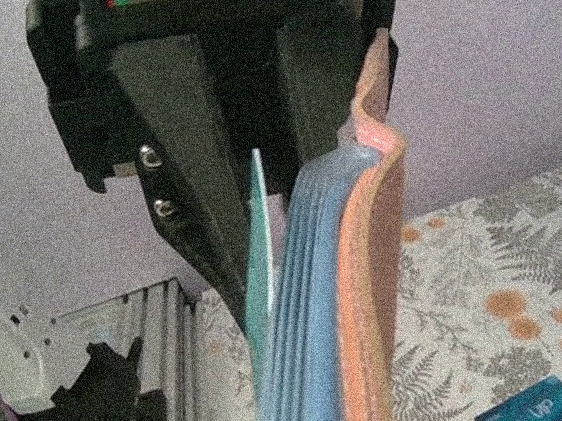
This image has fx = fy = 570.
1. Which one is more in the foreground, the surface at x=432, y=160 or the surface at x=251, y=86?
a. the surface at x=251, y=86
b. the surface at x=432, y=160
a
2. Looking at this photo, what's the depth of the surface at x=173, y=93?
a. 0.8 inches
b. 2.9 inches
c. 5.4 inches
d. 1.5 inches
c
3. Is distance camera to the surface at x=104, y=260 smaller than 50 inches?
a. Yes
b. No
a
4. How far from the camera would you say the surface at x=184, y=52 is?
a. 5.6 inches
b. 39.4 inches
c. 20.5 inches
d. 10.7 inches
a
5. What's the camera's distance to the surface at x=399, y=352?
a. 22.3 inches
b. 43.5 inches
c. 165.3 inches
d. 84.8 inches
a
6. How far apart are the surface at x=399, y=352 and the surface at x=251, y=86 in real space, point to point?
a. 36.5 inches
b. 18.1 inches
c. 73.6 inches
b
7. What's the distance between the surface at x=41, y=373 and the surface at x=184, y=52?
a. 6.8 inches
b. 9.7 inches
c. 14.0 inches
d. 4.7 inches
c
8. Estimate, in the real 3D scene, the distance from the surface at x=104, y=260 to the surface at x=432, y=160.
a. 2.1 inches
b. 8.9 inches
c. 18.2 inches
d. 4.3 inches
c
